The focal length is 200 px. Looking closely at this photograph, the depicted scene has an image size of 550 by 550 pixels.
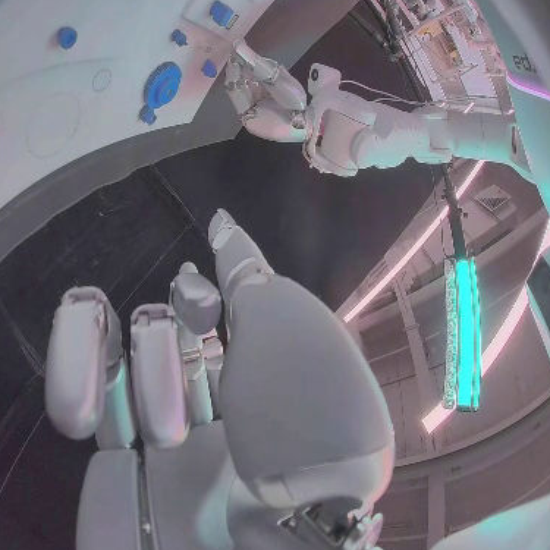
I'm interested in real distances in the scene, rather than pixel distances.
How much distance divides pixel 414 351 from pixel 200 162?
264.8 centimetres

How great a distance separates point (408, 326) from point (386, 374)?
0.822 m

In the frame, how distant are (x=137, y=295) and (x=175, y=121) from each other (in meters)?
0.727

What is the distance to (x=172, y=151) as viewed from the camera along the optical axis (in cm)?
43.7

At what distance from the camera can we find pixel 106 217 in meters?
0.691

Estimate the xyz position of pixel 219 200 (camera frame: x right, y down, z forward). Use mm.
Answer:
(-304, -342, 1059)

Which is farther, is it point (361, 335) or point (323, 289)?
point (361, 335)

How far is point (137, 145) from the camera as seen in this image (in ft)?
0.962

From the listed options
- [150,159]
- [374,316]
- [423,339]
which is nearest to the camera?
[150,159]

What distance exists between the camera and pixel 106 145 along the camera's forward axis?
0.717ft

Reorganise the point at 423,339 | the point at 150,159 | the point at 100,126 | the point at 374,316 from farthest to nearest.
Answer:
1. the point at 374,316
2. the point at 423,339
3. the point at 150,159
4. the point at 100,126

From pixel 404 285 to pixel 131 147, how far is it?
3.671m

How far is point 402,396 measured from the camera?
229.9 centimetres

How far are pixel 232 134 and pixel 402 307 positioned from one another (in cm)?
279.3

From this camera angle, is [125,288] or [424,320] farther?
[424,320]

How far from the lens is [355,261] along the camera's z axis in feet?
4.500

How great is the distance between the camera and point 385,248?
1336 millimetres

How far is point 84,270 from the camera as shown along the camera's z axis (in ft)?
1.922

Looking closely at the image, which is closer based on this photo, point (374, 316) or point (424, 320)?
point (424, 320)

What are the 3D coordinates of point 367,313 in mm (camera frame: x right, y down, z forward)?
(1657, 510, 3331)

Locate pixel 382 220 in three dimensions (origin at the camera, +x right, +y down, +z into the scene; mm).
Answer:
(739, -307, 1263)

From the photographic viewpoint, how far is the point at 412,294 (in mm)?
2757

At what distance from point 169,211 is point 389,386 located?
3205 mm
